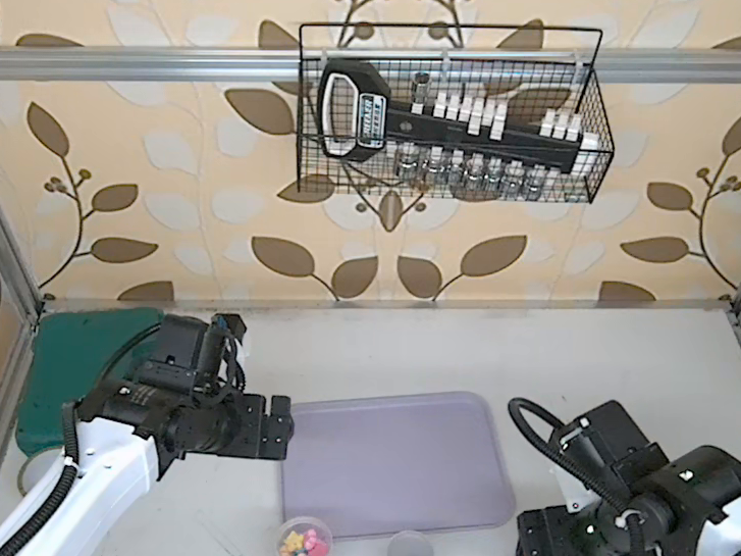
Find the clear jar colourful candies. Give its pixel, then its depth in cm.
(305, 544), 86.7 cm
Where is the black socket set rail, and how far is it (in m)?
(443, 141), 0.868 m
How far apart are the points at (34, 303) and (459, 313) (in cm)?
70.5
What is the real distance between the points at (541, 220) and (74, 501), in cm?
85.8
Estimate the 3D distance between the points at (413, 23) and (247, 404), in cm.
51.2
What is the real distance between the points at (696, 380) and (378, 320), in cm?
50.1
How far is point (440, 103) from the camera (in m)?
0.843
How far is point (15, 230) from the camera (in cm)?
116.0
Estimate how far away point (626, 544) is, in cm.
64.5
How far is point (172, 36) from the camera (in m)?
0.924
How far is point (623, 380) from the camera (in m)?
1.160
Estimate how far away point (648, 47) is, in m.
0.928
